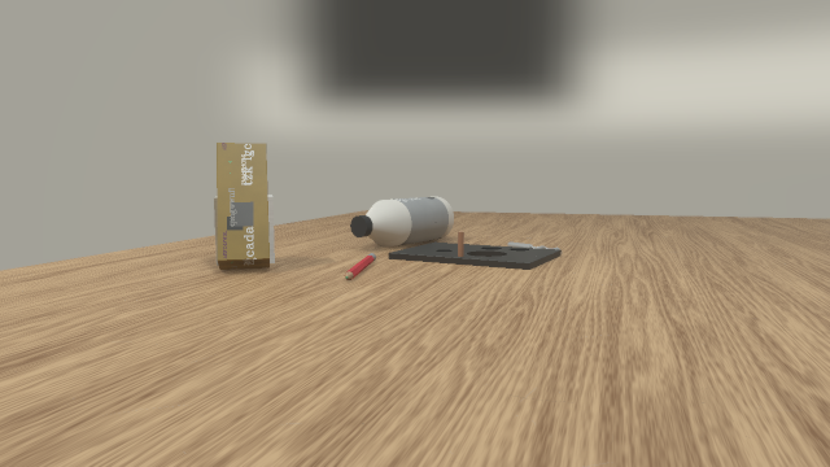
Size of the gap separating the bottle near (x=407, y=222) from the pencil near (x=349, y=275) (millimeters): 85
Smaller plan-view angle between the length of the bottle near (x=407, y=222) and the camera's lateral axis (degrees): 54
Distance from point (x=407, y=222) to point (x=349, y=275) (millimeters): 273
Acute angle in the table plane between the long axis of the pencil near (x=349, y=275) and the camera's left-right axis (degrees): 84
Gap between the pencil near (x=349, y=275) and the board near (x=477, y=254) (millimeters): 24
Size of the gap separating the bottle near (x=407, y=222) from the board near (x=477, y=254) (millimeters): 33
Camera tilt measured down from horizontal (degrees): 6
